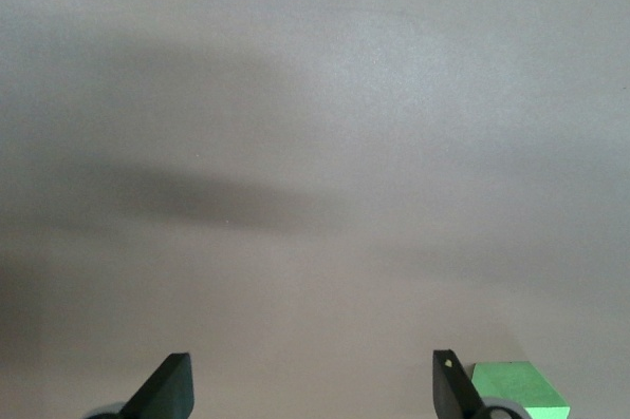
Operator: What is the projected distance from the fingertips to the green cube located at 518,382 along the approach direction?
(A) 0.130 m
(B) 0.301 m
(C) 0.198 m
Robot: C
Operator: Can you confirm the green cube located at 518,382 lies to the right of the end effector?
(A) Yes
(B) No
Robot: A
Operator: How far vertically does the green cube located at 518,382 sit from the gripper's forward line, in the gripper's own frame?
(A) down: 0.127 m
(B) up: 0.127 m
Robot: A
